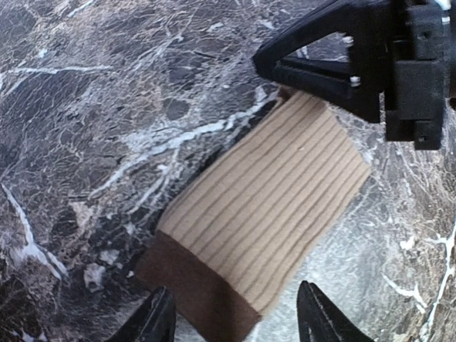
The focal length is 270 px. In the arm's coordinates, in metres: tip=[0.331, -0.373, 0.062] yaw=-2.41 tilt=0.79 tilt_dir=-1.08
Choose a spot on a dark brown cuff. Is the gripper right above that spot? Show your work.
Dark brown cuff: at (218, 313)
Where the gripper would land: (218, 284)
Error right in the picture ~ 0.000 m
Error up in the picture ~ -0.016 m
Picture right, in the arm's axes = (cos(yaw), sin(yaw)) = (cos(-2.41), sin(-2.41)) = (-0.744, -0.668)
Picture up, in the arm's axes = (-sin(yaw), cos(yaw)) = (0.668, -0.744)
Move = error right * picture right + error up * picture up = 0.000 * (-0.744, -0.668) + (-0.016) * (0.668, -0.744) = (-0.011, 0.012) m
Goal = tip + move = (0.331, -0.373) + (-0.011, 0.012) = (0.320, -0.361) m
Distance to move = sqrt((-0.011)**2 + 0.012**2) = 0.016 m
Lined up (within 0.02 m)? 0.016 < 0.02, so yes
